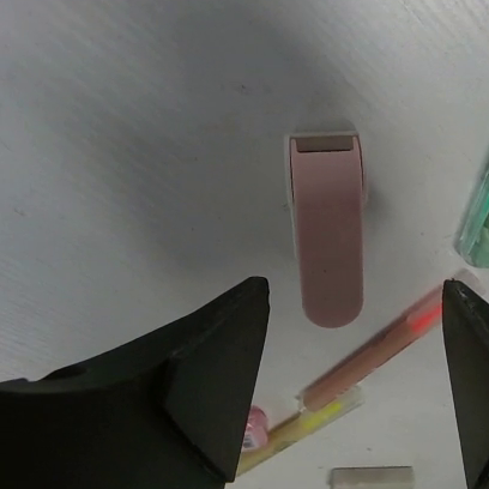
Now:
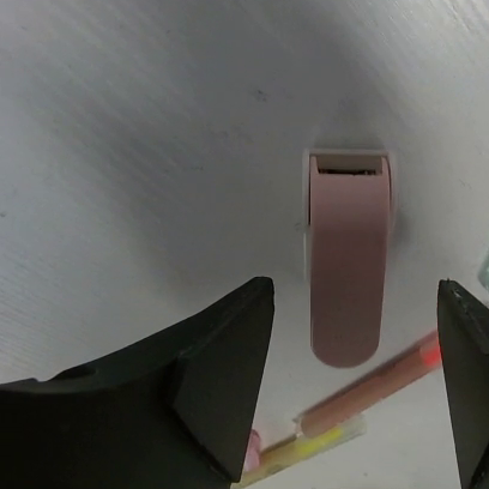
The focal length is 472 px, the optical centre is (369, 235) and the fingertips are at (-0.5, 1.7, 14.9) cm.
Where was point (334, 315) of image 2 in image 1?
[321, 279]
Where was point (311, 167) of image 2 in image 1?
[291, 148]
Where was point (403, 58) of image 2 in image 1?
[365, 48]
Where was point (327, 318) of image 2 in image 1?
[315, 280]
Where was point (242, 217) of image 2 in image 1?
[234, 200]
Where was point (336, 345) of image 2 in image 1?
[325, 306]
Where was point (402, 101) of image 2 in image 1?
[367, 86]
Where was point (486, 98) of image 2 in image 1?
[441, 80]
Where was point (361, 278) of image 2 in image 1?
[341, 244]
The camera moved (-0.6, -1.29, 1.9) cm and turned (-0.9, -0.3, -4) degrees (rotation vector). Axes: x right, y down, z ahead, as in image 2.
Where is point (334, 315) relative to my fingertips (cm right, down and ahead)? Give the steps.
In image 1: (321, 279)
Lens distortion: small
With the camera's turn undone = (321, 279) rotated by (0.9, 0.3, 4) degrees = (321, 268)
Disparity in y = 268 - 315 = -47 px
Pixels from centre = 268 - 235 = 33 px
Depth = (focal length * move down - pixels from centre * move ahead) / disparity = (472 * (-1.29) - 33 * 1.9) / (-47) = (-608.88 - 62.7) / (-47) = -671.58 / (-47) = 14.3 cm
Right of the camera = (x - centre x) * depth / focal length = (334 - 369) * 14.3 / 472 = -1.1 cm
Down from the camera = (y - centre y) * depth / focal length = (315 - 235) * 14.3 / 472 = 2.4 cm
Offset = (right, down, depth) - fingertips = (-1.1, 2.4, 14.3) - (-0.5, 1.7, 14.9) = (-0.6, 0.7, -0.6) cm
Is that point where the fingertips would close? yes
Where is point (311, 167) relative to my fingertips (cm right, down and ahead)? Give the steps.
In image 1: (291, 148)
Lens distortion: small
With the camera's turn undone = (291, 148) rotated by (0.9, 0.3, 4) degrees = (300, 135)
Disparity in y = 135 - 167 = -32 px
Pixels from centre = 135 - 235 = -100 px
Depth = (focal length * move down - pixels from centre * move ahead) / disparity = (472 * (-1.29) - (-100) * 1.9) / (-32) = (-608.88 - (-190)) / (-32) = -418.88 / (-32) = 13.1 cm
Right of the camera = (x - centre x) * depth / focal length = (311 - 369) * 13.1 / 472 = -1.6 cm
Down from the camera = (y - centre y) * depth / focal length = (167 - 235) * 13.1 / 472 = -1.9 cm
Offset = (right, down, depth) - fingertips = (-1.6, -1.9, 13.1) - (-0.5, 1.7, 14.9) = (-1.1, -3.6, -1.8) cm
Is that point where the fingertips would close? no
